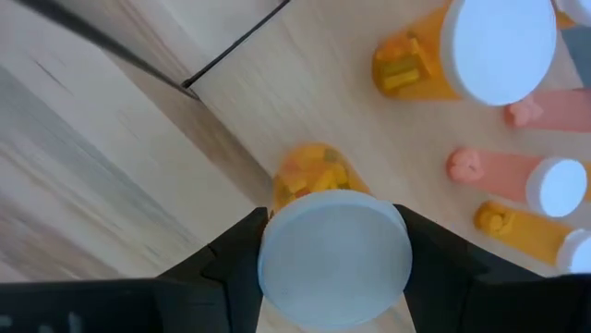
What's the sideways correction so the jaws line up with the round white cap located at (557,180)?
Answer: Probably 101 mm to the right.
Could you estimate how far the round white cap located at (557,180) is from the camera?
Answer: I'd estimate 127 mm.
